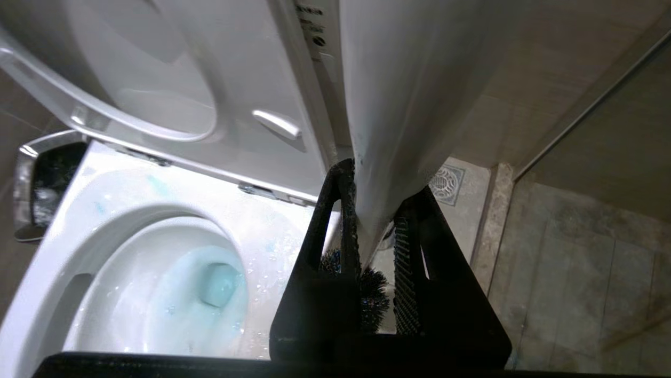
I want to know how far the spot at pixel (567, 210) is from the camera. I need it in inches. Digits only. 31
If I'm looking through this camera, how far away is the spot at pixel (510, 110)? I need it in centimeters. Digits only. 62
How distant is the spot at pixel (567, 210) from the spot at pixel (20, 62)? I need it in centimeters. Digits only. 100
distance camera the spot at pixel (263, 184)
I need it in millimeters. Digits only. 433
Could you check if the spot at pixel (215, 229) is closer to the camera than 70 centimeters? Yes.
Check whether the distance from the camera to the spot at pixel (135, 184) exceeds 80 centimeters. No.
